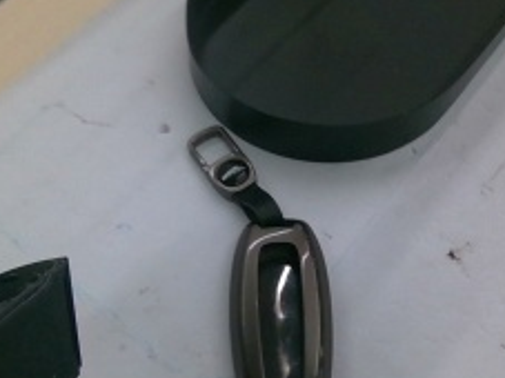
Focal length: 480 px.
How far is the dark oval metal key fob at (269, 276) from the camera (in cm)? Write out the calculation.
Physical size ~ 3.7 cm
Edges: (233, 284), (322, 266)
Apparent size = sqrt((322 - 233)**2 + (284 - 266)**2) = 91 px
Distance = focal length * physical size / apparent size = 480 * 3.7 / 91 = 19.5 cm
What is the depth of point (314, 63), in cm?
26.6
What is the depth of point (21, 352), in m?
0.07
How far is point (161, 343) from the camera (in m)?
0.21
